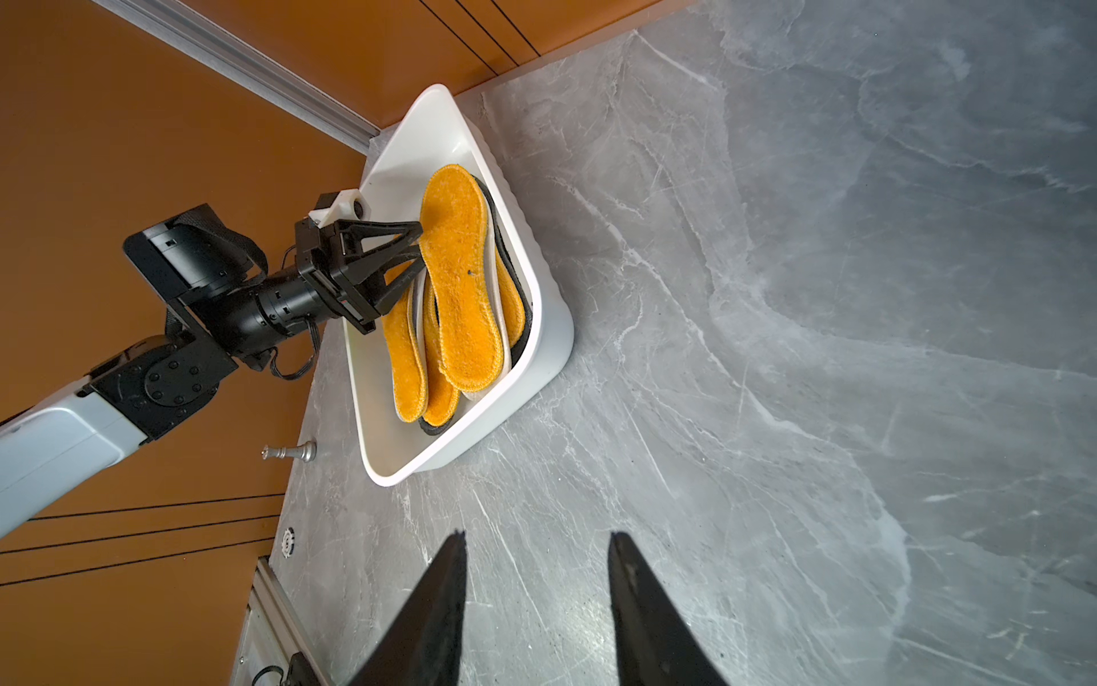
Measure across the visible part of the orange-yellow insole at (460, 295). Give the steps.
Real size ≈ 23.6 cm
Opposite edges: (446, 165), (472, 392)
Size in pixels = sqrt((472 - 446)^2 + (392 - 165)^2) = 228 px
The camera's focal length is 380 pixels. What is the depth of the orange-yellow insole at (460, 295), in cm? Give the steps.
Distance from the camera = focal length * real size / size in pixels = 380 * 23.6 / 228 = 39.3 cm
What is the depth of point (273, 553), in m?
0.637
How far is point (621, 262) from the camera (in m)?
0.316
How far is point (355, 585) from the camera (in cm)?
47.4
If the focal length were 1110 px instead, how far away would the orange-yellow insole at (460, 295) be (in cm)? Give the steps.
Distance from the camera = focal length * real size / size in pixels = 1110 * 23.6 / 228 = 114.9 cm
